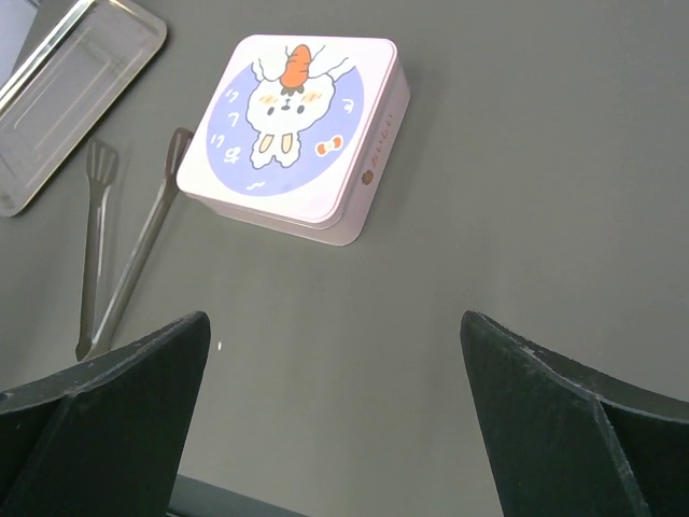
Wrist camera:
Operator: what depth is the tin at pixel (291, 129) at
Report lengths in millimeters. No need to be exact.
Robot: 366
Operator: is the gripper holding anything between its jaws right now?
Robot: No, the space between the jaws is empty.
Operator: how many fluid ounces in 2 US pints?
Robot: 32 US fluid ounces
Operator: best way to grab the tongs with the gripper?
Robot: Close the jaws across one of the narrow metal arms and lift gently, since the tongs may swing or flex.
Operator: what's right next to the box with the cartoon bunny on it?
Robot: A pair of metal tongs is next to it, with one arm's tip by the box's left side.
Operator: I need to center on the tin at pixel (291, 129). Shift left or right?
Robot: left
